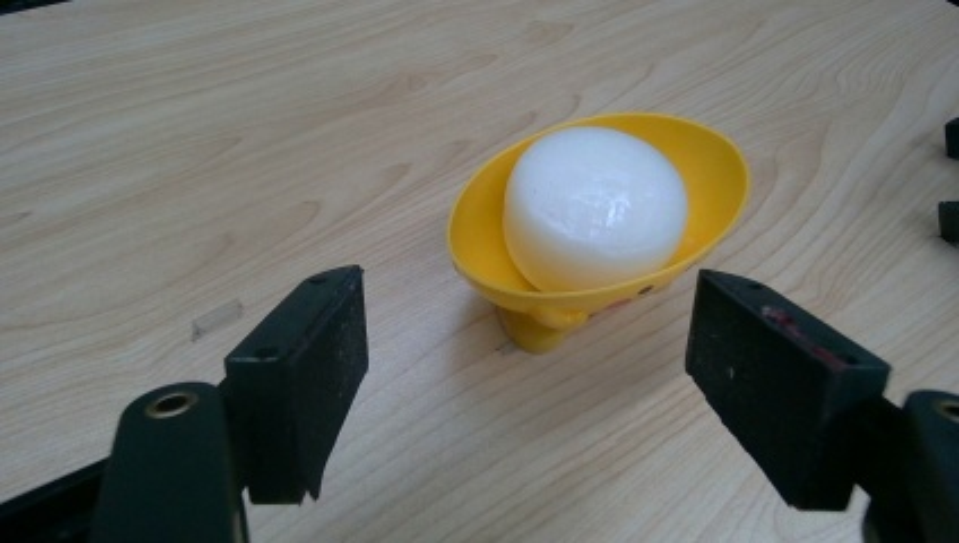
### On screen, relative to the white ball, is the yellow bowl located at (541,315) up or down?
down

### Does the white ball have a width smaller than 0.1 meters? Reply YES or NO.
YES

